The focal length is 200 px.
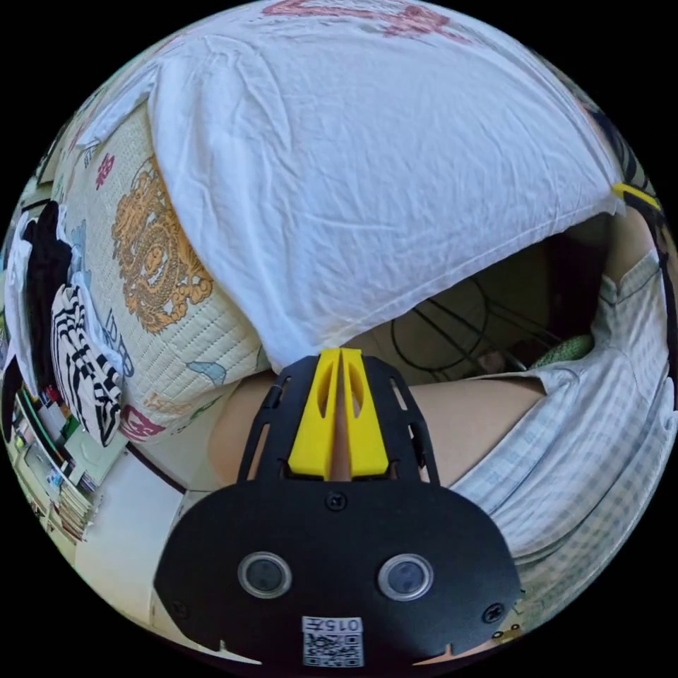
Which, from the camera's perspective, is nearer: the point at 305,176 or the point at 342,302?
the point at 305,176

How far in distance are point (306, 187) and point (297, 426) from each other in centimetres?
12.2

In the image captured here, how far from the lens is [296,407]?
81mm

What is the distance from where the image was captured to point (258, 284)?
0.112m

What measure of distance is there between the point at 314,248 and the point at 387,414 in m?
0.097

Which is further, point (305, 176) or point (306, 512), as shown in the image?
point (305, 176)

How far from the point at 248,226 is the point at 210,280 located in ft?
0.149

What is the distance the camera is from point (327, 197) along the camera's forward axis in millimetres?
93

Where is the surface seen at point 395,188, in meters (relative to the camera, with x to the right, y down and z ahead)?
(0.030, -0.092, 0.093)

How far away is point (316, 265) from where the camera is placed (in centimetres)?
11.4

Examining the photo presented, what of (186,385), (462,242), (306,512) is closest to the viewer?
(306,512)

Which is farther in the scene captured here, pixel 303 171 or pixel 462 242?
pixel 462 242

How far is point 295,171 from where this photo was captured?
0.085 metres

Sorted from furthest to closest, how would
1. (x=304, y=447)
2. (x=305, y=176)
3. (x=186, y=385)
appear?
1. (x=186, y=385)
2. (x=305, y=176)
3. (x=304, y=447)

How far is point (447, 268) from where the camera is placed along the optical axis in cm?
12.8

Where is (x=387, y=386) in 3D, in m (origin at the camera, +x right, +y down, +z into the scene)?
(0.021, 0.020, 0.092)

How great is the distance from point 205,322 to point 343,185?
5.09 inches

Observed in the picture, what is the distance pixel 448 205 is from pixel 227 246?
5.55 inches

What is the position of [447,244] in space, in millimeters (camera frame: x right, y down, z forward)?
(70, -68, 113)

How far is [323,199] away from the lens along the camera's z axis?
94 millimetres

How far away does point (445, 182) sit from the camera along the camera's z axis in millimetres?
90

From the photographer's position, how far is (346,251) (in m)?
0.111

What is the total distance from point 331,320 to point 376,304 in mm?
34
